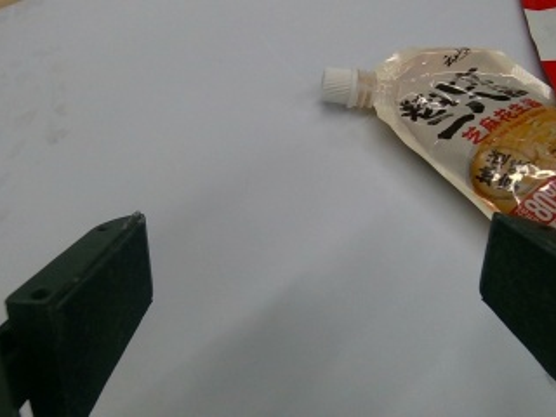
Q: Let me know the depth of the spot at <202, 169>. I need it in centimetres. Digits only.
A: 18.7
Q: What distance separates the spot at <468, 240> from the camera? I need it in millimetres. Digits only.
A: 154
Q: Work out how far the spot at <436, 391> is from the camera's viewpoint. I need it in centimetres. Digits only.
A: 12.4
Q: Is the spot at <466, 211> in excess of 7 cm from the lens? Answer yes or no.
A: yes
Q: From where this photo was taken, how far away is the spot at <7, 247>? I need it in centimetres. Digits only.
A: 17.0
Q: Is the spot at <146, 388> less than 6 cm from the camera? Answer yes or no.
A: no
